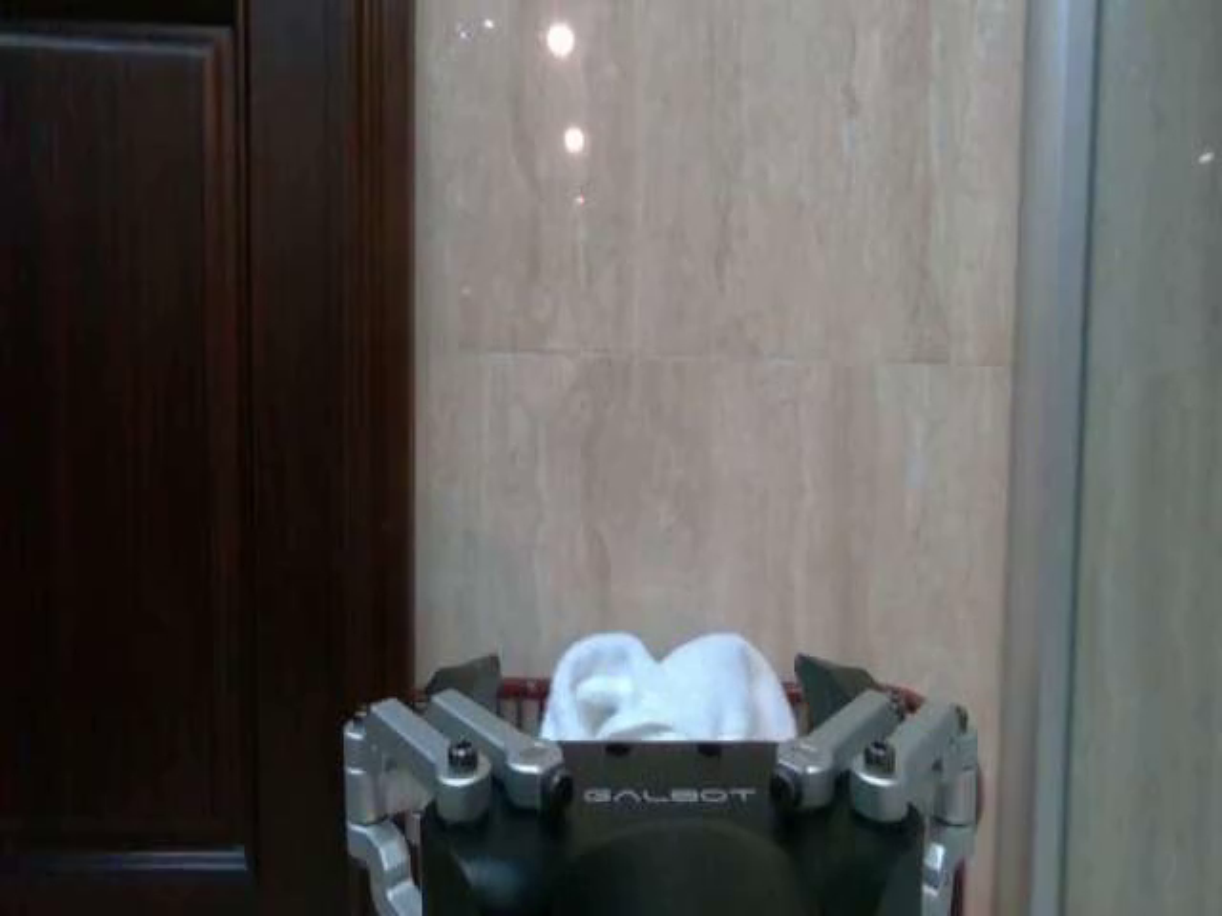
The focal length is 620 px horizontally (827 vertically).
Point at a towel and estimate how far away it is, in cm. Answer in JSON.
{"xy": [661, 686], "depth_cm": 41.2}
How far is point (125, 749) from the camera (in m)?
0.616
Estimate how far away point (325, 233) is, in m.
0.600
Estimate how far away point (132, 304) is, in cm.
59.8
